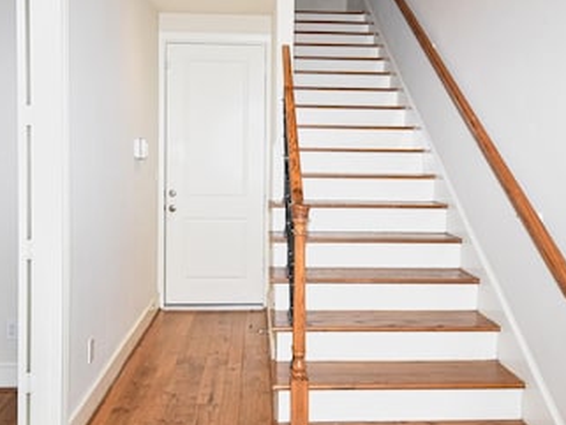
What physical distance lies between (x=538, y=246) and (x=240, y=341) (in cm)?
235

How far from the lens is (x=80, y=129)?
8.19ft

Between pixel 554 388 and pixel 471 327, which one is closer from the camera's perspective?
pixel 554 388

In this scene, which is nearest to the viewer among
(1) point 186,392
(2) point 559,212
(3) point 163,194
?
(2) point 559,212

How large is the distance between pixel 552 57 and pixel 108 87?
2172mm

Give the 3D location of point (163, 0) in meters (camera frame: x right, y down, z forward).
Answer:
(-0.89, -1.57, 4.01)

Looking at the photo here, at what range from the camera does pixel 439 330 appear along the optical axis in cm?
252

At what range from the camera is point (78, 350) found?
2563 millimetres

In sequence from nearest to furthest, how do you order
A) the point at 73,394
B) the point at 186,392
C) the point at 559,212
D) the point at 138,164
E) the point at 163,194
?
the point at 559,212, the point at 73,394, the point at 186,392, the point at 138,164, the point at 163,194

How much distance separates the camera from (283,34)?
11.3 feet

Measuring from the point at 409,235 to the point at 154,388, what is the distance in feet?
5.43

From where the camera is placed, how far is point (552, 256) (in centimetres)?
196

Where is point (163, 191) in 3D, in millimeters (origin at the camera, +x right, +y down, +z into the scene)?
(-981, -184, 4557)

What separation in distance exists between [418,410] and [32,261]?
1.67 m

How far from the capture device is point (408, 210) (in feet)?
10.6

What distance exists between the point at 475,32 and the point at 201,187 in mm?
2543

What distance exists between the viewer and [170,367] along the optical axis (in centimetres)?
341

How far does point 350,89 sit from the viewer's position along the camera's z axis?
13.5 feet

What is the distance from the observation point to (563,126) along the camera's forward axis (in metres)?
2.01

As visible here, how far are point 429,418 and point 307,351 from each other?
575mm

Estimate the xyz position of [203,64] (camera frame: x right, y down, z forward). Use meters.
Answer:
(-0.65, -1.22, 4.49)

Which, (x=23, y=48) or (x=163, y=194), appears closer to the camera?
(x=23, y=48)

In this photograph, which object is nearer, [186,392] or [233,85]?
[186,392]
